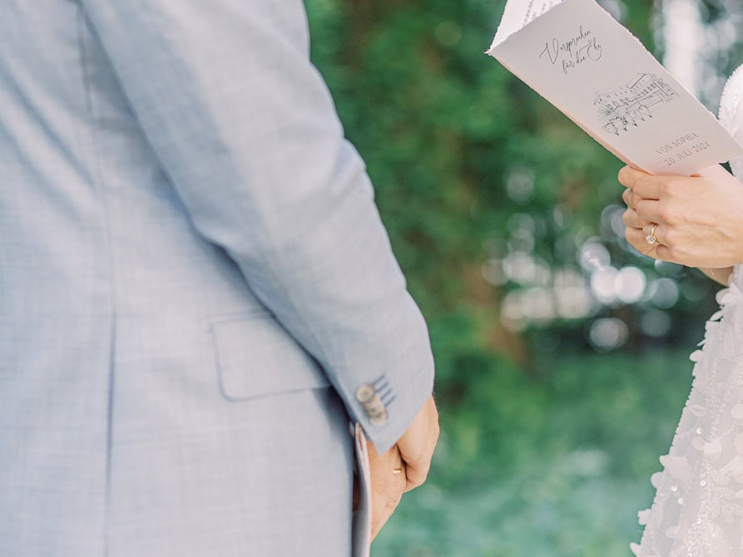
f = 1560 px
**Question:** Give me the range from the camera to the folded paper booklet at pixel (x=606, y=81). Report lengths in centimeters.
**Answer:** 110.2 centimeters

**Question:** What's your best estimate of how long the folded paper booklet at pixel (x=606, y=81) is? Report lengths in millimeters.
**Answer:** 184 millimeters

